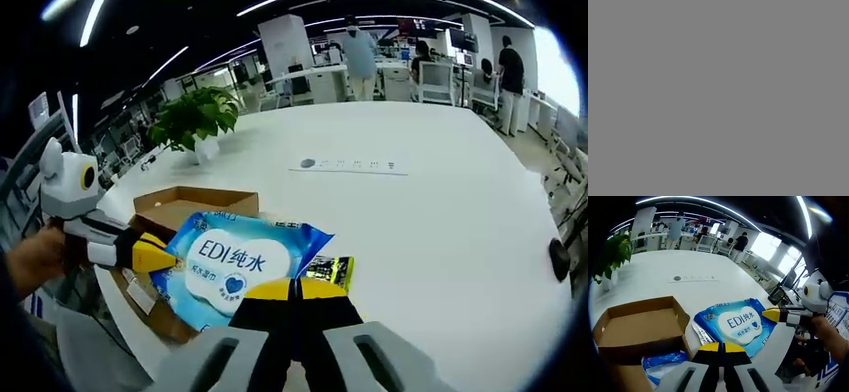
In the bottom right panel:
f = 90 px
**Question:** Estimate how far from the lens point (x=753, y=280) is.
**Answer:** I'd say 77.2 centimeters.

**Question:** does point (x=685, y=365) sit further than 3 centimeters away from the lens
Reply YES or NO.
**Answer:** YES

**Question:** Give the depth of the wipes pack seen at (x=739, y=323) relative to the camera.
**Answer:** About 15.4 centimeters.

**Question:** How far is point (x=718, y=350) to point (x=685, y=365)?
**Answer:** Straight line: 4.2 centimeters.

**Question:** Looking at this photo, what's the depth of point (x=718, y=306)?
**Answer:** Its depth is about 15.6 centimeters.

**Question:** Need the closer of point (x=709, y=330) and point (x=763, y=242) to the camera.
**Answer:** Point (x=709, y=330), I think.

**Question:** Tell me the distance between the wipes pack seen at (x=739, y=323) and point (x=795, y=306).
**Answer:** The distance is about 16.7 centimeters.

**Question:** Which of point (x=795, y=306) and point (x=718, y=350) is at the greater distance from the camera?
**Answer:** Point (x=795, y=306) lies farther out.

